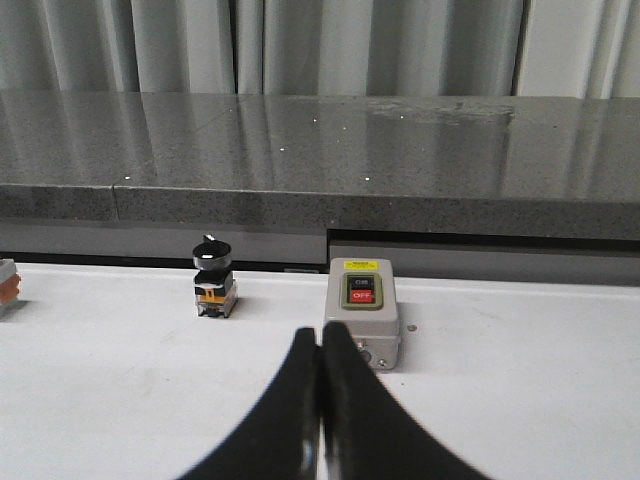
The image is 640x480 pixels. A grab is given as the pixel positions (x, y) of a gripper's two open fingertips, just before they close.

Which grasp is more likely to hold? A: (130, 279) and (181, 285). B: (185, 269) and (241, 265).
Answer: B

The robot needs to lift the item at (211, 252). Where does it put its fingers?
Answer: [[184, 275], [241, 269]]

